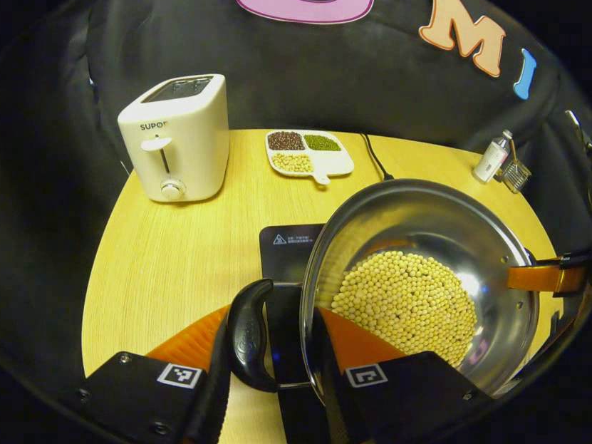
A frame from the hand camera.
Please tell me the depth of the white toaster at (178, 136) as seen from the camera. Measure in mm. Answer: About 212 mm
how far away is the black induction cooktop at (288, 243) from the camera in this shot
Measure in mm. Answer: About 228 mm
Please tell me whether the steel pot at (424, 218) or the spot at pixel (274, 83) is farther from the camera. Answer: The spot at pixel (274, 83)
